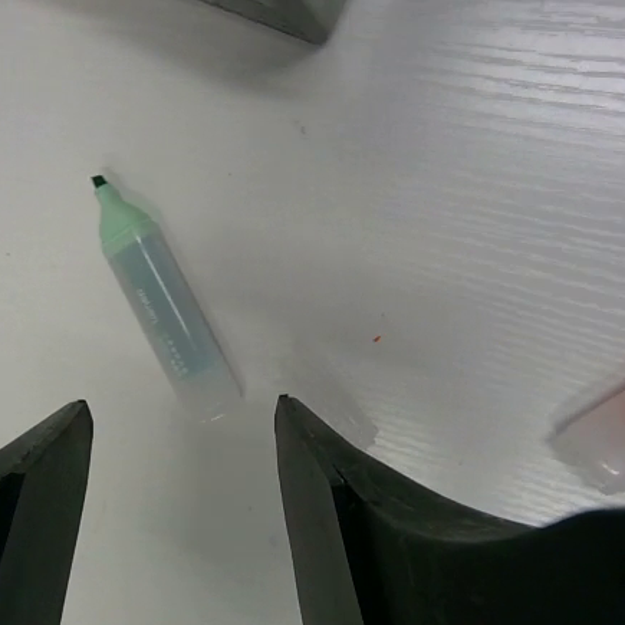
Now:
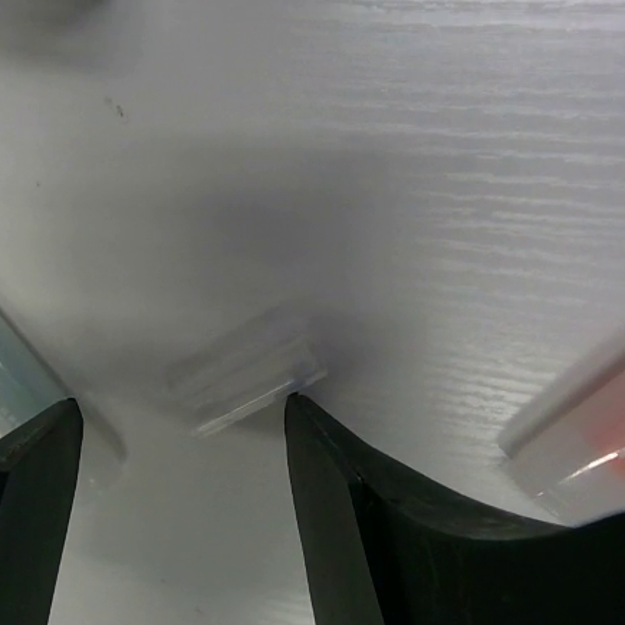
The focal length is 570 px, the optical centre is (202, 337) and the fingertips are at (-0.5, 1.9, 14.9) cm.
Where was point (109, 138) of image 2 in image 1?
[291, 150]
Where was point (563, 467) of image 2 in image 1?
[604, 443]
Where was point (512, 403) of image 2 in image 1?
[564, 387]
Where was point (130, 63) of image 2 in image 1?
[320, 99]
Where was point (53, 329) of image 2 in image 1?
[212, 292]
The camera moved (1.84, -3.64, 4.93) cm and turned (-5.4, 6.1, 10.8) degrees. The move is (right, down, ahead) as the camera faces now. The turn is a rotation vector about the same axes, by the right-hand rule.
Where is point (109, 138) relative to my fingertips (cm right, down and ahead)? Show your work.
In image 1: (291, 150)
Lens distortion: small
Corrected for the turn = (291, 150) rotated by (5.4, -6.1, -10.8) degrees = (189, 82)
Shift in x = 189 - 109 = 80 px
Pixels from centre = 189 - 202 = -13 px
Depth = (focal length * move right - pixels from centre * move ahead) / shift = (570 * 1.84 - (-13) * 4.93) / 80 = (1048.8 - (-64.09)) / 80 = 1112.89 / 80 = 13.9 cm
Right of the camera = (x - centre x) * depth / focal length = (109 - 202) * 13.9 / 570 = -2.3 cm
Down from the camera = (y - centre y) * depth / focal length = (138 - 337) * 13.9 / 570 = -4.9 cm
Offset = (right, down, depth) - fingertips = (-2.3, -4.9, 13.9) - (-0.5, 1.9, 14.9) = (-1.8, -6.8, -1.0) cm
Would closing now pinch that exact spot? no
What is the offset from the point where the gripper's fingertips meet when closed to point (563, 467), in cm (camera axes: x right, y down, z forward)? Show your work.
In image 1: (604, 443)
Lens distortion: small
Corrected for the turn = (604, 443) rotated by (5.4, -6.1, -10.8) degrees = (524, 318)
Shift in y = 318 - 467 = -149 px
Pixels from centre = 318 - 337 = -19 px
Depth = (focal length * move down - pixels from centre * move ahead) / shift = (570 * (-3.64) - (-19) * 4.93) / (-149) = (-2074.8 - (-93.67)) / (-149) = -1981.13 / (-149) = 13.3 cm
Right of the camera ~ 8.6 cm
Down from the camera ~ 3.1 cm
Offset = (right, down, depth) - fingertips = (8.6, 3.1, 13.3) - (-0.5, 1.9, 14.9) = (9.1, 1.2, -1.6) cm
Would closing now pinch that exact spot? no
